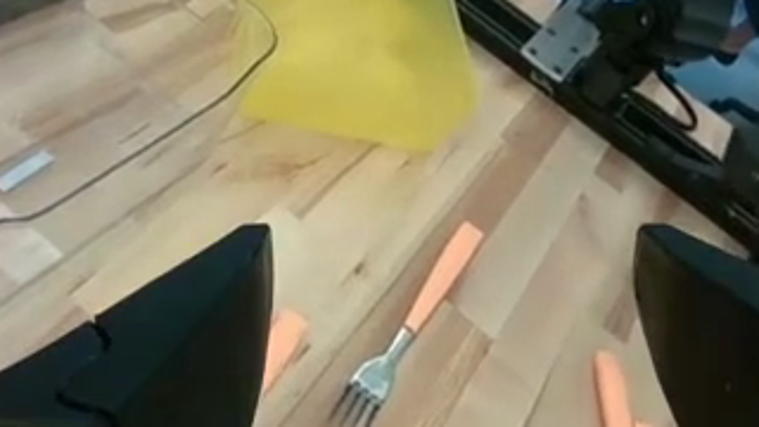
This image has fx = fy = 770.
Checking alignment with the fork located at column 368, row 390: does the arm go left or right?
The side of the gripper that the fork located at column 368, row 390 is on is the left.

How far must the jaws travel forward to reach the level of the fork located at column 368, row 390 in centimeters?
To be level with the fork located at column 368, row 390, the gripper must still advance 28.1 cm.

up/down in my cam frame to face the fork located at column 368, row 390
In this camera frame, the fingers aim at the fork located at column 368, row 390 once they move down.

